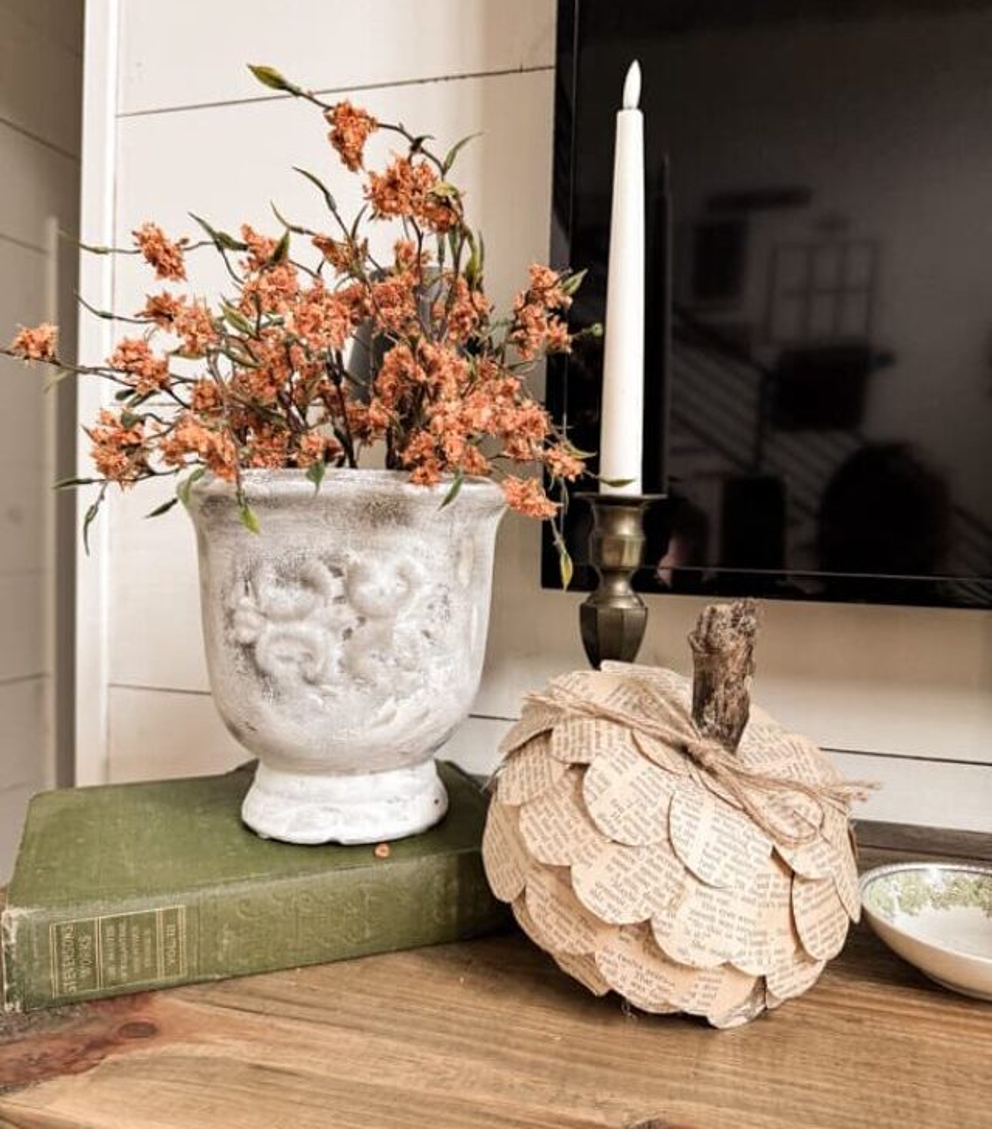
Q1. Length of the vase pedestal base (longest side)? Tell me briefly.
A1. 9.0 centimetres end to end.

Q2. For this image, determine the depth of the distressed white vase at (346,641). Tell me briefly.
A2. Its depth is about 57.5 centimetres.

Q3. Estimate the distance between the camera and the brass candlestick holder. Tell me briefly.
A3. 68.2 centimetres.

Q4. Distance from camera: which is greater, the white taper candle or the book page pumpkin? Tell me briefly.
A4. I'd go with the white taper candle.

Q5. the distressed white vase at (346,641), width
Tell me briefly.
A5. The distressed white vase at (346,641): about 11.9 centimetres.

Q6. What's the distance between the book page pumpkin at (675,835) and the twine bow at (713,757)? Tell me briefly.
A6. Approximately 3.8 centimetres.

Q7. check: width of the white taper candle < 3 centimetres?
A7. Yes.

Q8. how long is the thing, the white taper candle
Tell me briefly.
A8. I'd put the white taper candle at 20.2 centimetres.

